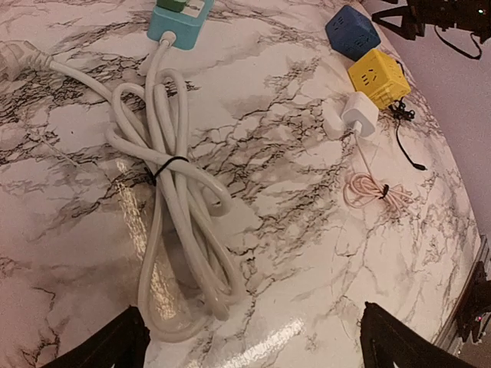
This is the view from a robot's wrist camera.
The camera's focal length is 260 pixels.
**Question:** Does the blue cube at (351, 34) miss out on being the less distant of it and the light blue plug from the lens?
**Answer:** yes

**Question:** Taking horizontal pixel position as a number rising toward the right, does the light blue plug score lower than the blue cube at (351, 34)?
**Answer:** yes

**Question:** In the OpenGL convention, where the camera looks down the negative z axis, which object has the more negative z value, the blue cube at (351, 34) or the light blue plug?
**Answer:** the blue cube

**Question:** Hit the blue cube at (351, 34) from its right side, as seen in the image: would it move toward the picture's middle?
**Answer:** yes

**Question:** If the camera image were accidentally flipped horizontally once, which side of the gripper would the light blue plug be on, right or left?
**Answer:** right

